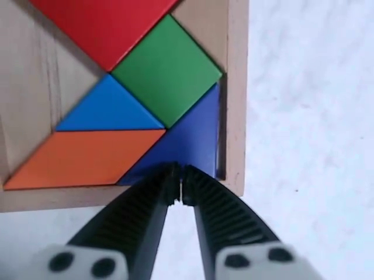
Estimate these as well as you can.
<question>I need to know which is nearer the camera, the dark blue triangle seen at (190, 143) or the spot at (245, 240).
1. the spot at (245, 240)
2. the dark blue triangle seen at (190, 143)</question>
<answer>1</answer>
<question>I need to know which is nearer the camera, the red triangle seen at (105, 30) or the spot at (297, 161).
1. the spot at (297, 161)
2. the red triangle seen at (105, 30)</question>
<answer>2</answer>
<question>How far off is the spot at (214, 62) from whoever took this picture?
1. 11.6 cm
2. 5.5 cm</question>
<answer>1</answer>
<question>Work out how far the tray floor seen at (30, 93) is from the camera's viewpoint.
1. 2.7 cm
2. 5.6 cm
3. 11.4 cm</question>
<answer>3</answer>
<question>I'd like the distance from the camera to the spot at (185, 215).
1. 13.3 cm
2. 24.2 cm</question>
<answer>1</answer>
<question>Tell me the distance between the camera and the spot at (168, 115).
1. 19.6 cm
2. 11.7 cm
3. 32.8 cm</question>
<answer>2</answer>
<question>Is distance camera to the spot at (119, 218) smaller than 5 cm?
1. Yes
2. No</question>
<answer>2</answer>
<question>How far do you reckon the tray floor seen at (30, 93) is from the red triangle seen at (105, 30)?
1. 4.3 cm
2. 8.3 cm</question>
<answer>1</answer>
